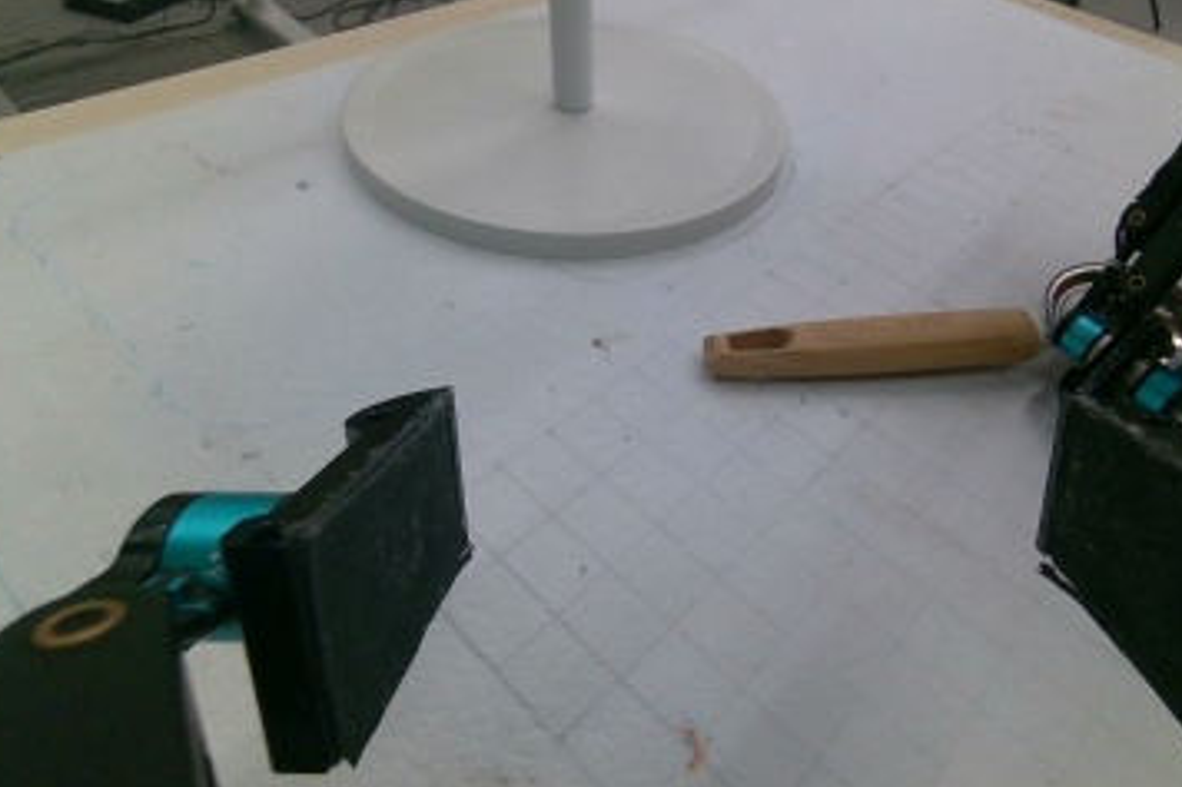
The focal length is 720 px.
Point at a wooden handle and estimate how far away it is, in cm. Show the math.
Pixel: (981, 337)
Endpoints: (705, 357), (1039, 334)
Size in pixels = √((1039 - 705)² + (357 - 334)²) = 335 px
Actual size ≈ 12.2 cm
Depth = focal length · actual size / size in pixels = 720 · 12.2 / 335 = 26.2 cm
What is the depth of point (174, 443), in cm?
21.2
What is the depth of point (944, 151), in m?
0.38
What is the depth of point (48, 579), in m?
0.18
